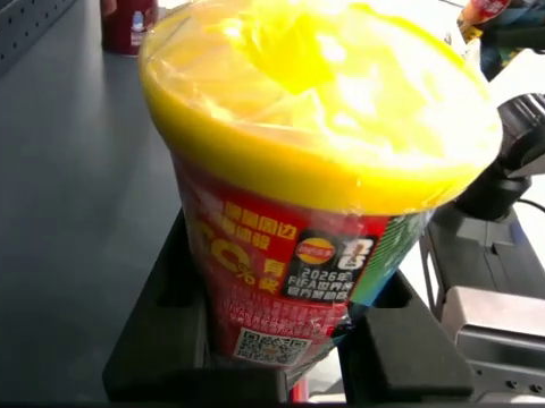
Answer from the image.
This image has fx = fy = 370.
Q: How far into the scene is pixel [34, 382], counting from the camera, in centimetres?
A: About 19.3 centimetres.
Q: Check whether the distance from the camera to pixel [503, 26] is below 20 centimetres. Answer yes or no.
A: No.
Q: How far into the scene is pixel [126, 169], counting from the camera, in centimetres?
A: About 31.2 centimetres.
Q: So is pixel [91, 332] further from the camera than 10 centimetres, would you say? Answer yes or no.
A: Yes.
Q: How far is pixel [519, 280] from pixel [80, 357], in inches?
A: About 19.8 inches.
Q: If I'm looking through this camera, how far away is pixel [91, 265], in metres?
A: About 0.247 metres.
